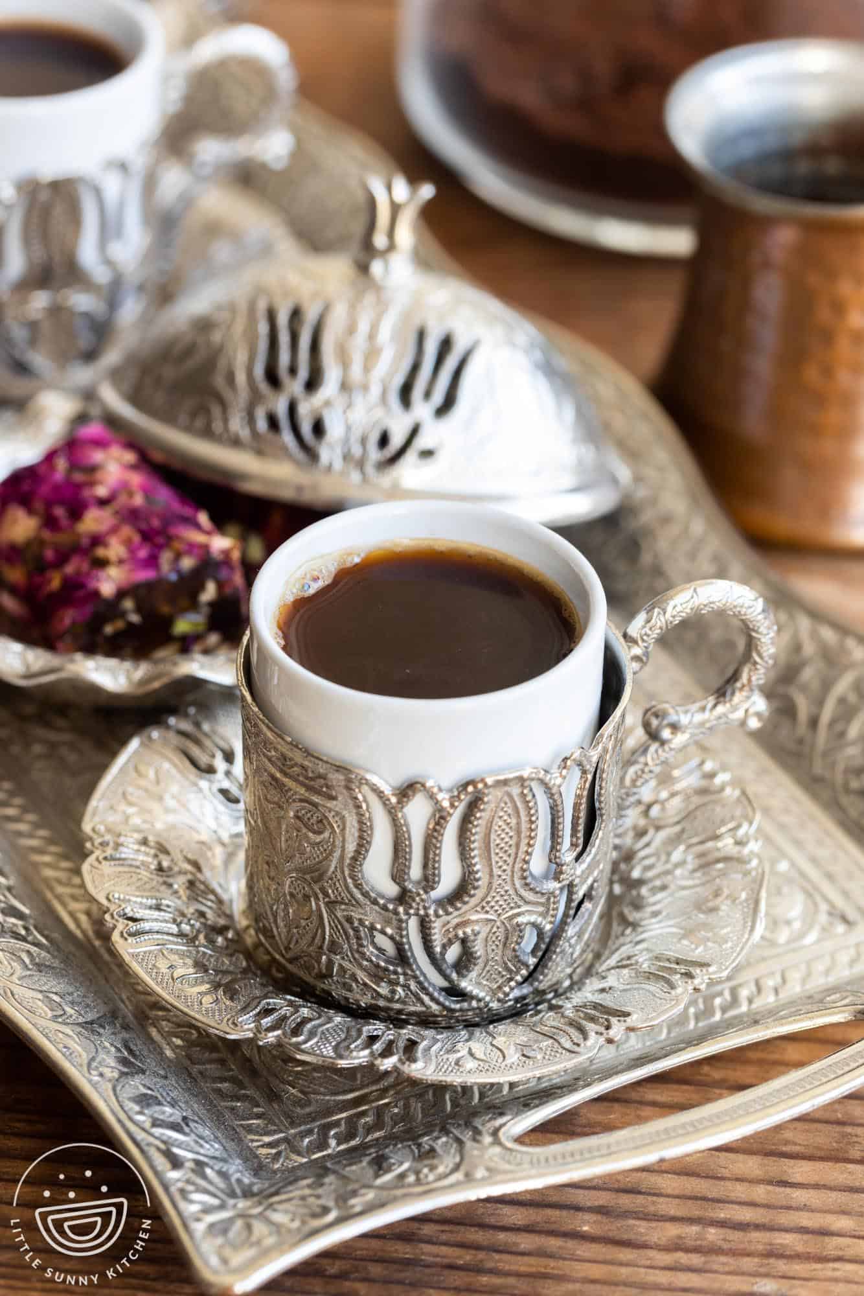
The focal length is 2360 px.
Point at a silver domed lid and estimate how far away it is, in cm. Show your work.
Location: (365, 386)
Endpoints: (140, 347), (598, 421)
Size in the image = sqrt((598 - 140)^2 + (421 - 347)^2) = 464 px
Real size ≈ 9.5 cm
Distance = focal length * real size / size in the image = 2360 * 9.5 / 464 = 48.3 cm
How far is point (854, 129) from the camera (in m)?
0.531
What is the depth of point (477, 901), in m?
0.372
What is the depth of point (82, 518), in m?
0.446
